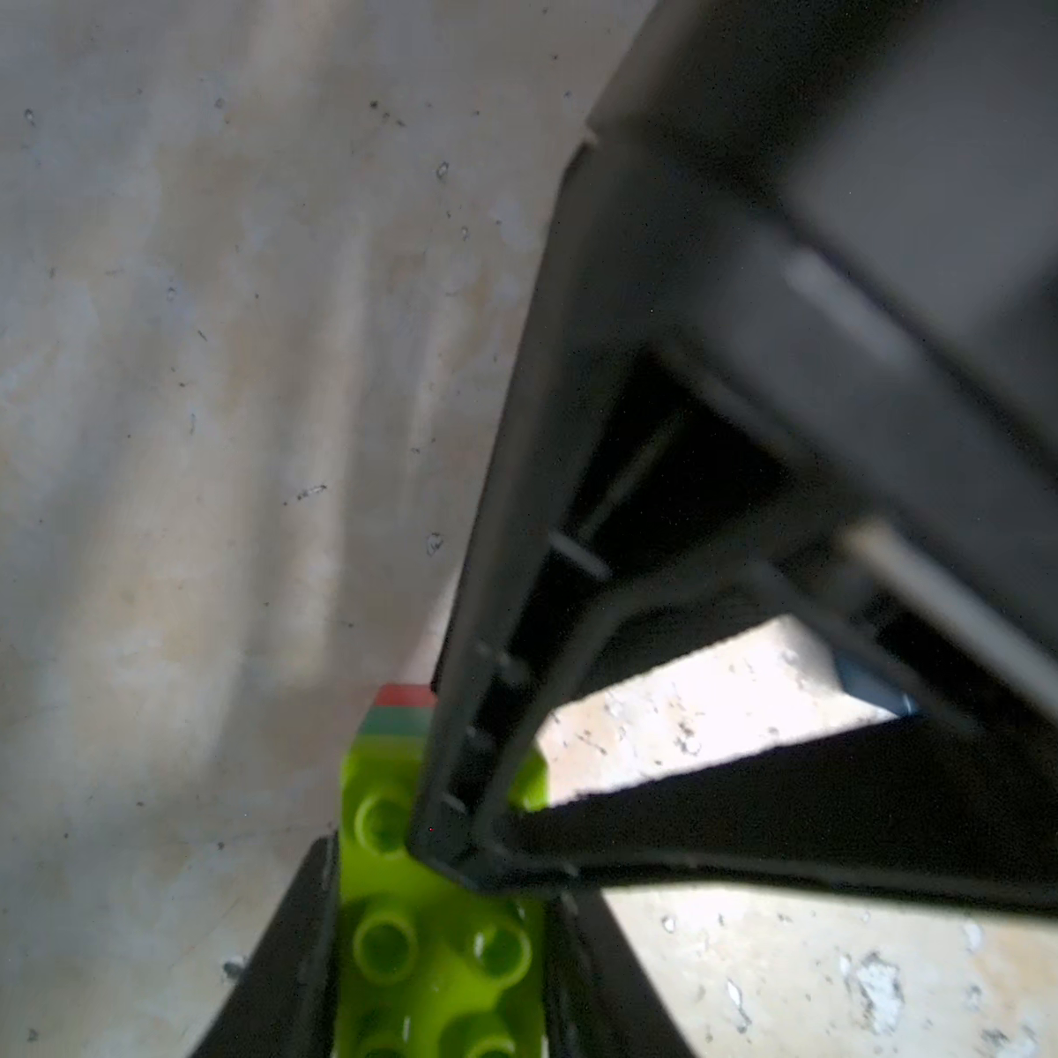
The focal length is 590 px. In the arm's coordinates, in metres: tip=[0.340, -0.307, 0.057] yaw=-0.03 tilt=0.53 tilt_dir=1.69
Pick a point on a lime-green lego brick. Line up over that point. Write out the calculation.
Lime-green lego brick: pixel (410, 1016)
Going straight down, the gripper lands at: (466, 774)
Error right in the image ≈ -0.005 m
Error up in the image ≈ -0.013 m
Image right, in the arm's axes = (cos(yaw), sin(yaw)) = (cos(-0.03), sin(-0.03)) = (1.000, -0.030)
Image up, in the arm's axes = (-sin(yaw), cos(yaw)) = (0.030, 1.000)
Move = error right * image right + error up * image up = -0.005 * (1.000, -0.030) + (-0.013) * (0.030, 1.000) = (-0.005, -0.013) m
Goal = tip + move = (0.340, -0.307) + (-0.005, -0.013) = (0.335, -0.320) m
Length of the move = sqrt((-0.005)^2 + (-0.013)^2) = 0.014 m
Lined up before the move (within 0.02 m)? 0.014 < 0.02, so yes
